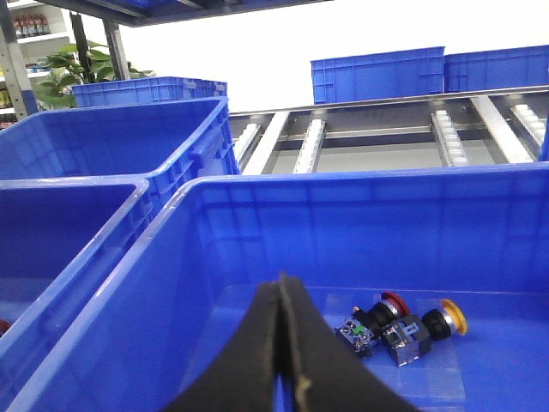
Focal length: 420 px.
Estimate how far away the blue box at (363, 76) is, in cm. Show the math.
True size ≈ 41.7 cm
Opposite edges: (313, 82), (443, 69)
Size in pixels = √((443 - 313)² + (82 - 69)²) = 131 px
Distance from the camera = focal length × true size / size in pixels = 420 × 41.7 / 131 = 133.7 cm
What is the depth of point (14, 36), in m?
1.46
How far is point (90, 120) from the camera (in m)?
0.86
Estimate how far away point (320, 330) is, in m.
0.09
